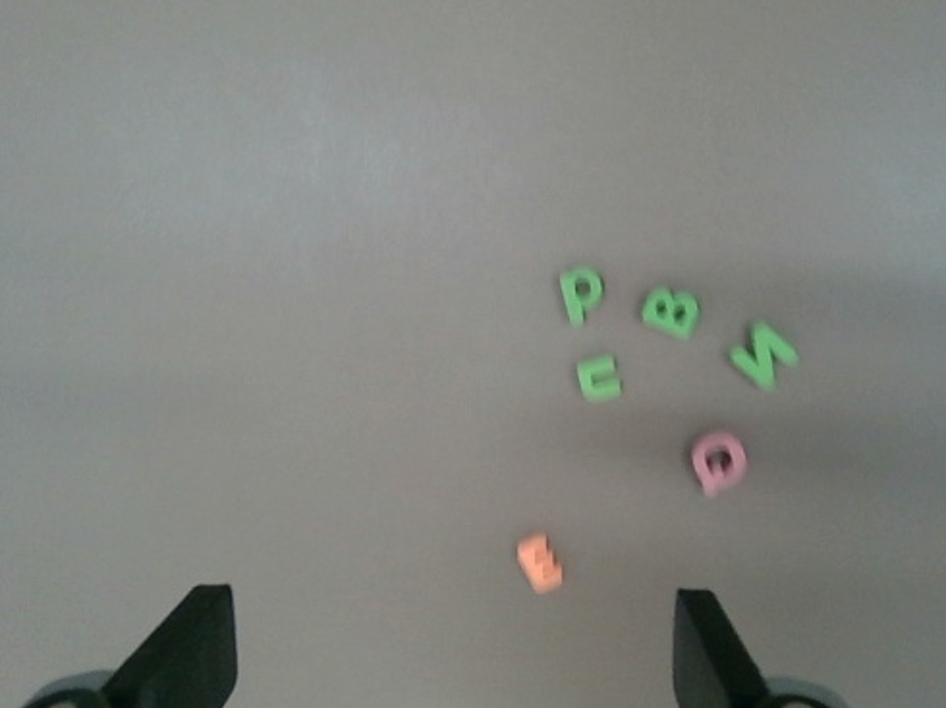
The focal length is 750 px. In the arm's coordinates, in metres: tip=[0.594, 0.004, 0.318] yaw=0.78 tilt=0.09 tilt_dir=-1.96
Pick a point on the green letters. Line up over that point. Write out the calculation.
Green letters: at (670, 311)
Going straight down, the gripper lands at: (527, 381)
Gap right in the image ≈ 0.090 m
Gap up in the image ≈ 0.045 m
Image right, in the arm's axes = (cos(yaw), sin(yaw)) = (cos(0.78), sin(0.78)) = (0.711, 0.703)
Image up, in the arm's axes = (-sin(yaw), cos(yaw)) = (-0.703, 0.711)
Move = gap right × image right + gap up × image up = 0.090 × (0.711, 0.703) + 0.045 × (-0.703, 0.711) = (0.032, 0.095) m
Goal = tip + move = (0.594, 0.004) + (0.032, 0.095) = (0.626, 0.099) m
Distance to move = √(0.032² + 0.095²) = 0.100 m
Lined up to begin with (within 0.02 m)? 0.100 ≥ 0.02, so no
